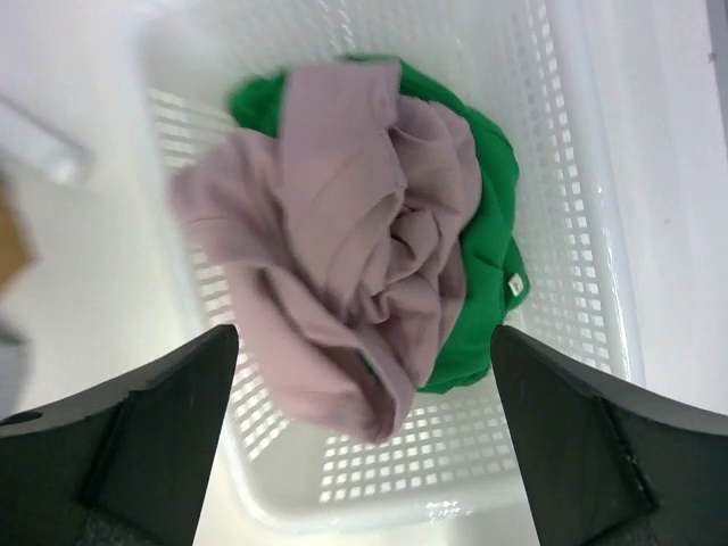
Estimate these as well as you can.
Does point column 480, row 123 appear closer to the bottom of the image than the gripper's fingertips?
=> No.
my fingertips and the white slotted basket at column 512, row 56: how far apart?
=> 24.0 cm.
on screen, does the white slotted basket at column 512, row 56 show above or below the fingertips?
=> Above.
